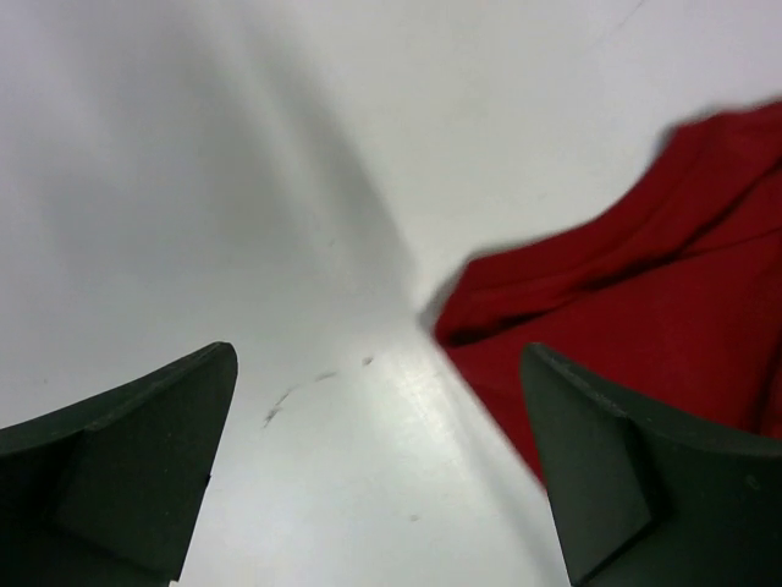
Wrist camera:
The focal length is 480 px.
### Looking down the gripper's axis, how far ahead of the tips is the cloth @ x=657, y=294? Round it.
8 centimeters

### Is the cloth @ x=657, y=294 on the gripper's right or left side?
right

